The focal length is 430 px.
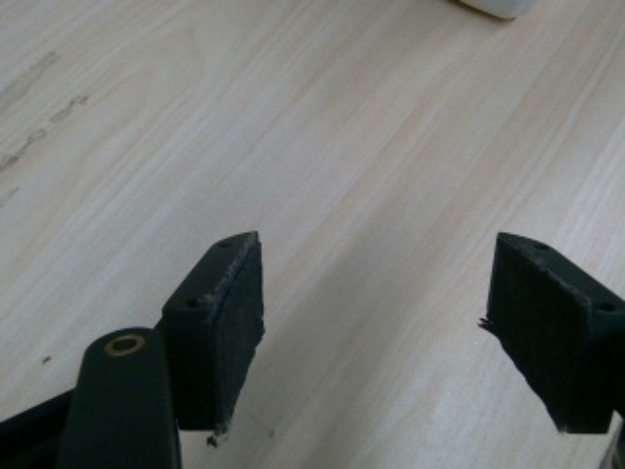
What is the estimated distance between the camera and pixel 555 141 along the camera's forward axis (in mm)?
195

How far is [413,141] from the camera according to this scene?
7.59 inches

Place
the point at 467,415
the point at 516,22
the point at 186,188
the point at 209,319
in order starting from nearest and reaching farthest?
1. the point at 209,319
2. the point at 467,415
3. the point at 186,188
4. the point at 516,22

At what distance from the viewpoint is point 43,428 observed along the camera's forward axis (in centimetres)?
6.5

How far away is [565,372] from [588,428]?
1.0 cm

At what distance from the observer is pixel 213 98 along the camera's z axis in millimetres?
196

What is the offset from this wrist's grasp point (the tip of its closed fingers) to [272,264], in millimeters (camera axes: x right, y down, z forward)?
(-33, 5, 64)

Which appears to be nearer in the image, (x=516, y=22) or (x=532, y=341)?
(x=532, y=341)

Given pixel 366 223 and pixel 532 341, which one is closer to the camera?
pixel 532 341

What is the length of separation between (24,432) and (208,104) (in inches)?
6.21

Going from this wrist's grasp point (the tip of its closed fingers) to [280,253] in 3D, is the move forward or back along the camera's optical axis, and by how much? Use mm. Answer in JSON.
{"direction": "forward", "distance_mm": 65}

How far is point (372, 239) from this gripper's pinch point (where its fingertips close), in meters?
0.068

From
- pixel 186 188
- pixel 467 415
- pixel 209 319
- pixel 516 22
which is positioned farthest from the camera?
pixel 516 22

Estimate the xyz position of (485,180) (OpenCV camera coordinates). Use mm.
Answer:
(79, -24, 188)

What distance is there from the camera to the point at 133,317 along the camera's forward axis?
0.170m

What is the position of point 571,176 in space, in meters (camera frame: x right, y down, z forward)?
(0.121, -0.027, 0.190)

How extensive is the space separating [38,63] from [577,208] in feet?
0.834

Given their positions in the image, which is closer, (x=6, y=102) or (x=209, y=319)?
(x=209, y=319)

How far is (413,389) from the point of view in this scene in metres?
0.164

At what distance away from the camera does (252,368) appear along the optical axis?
165 mm

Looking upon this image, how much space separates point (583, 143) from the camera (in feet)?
0.639

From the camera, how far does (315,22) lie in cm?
20.9

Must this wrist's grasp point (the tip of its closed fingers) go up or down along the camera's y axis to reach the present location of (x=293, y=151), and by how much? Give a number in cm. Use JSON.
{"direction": "up", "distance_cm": 4.5}

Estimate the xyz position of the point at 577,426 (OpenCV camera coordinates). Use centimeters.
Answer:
(4.7, 3.4, 7.1)

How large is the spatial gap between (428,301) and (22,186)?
17.6 cm

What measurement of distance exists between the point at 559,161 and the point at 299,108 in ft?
0.408

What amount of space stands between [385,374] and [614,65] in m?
0.195
